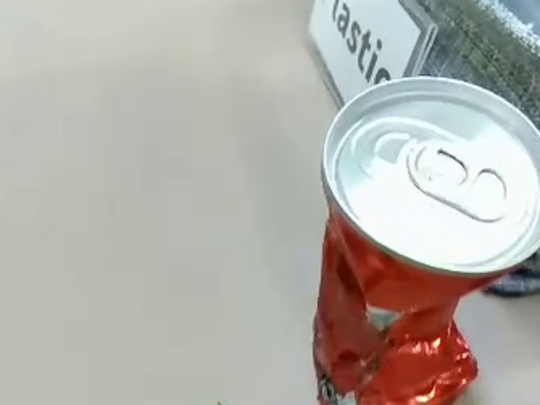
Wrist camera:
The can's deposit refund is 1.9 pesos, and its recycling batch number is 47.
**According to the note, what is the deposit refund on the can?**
1.9 pesos

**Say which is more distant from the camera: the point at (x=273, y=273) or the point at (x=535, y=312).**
The point at (x=273, y=273).

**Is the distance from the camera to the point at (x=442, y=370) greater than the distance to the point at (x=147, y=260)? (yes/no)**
No.

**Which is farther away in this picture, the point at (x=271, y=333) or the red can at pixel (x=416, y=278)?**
The point at (x=271, y=333).

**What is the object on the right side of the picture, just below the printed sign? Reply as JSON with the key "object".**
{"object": "crushed drink can"}

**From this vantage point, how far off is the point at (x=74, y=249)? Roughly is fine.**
Around 285 mm.

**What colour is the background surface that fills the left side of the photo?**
The surface is a pale beige-grey.

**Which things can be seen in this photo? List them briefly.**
A crumpled can, a white sign with dark lettering, a pale surface, some grey-blue material

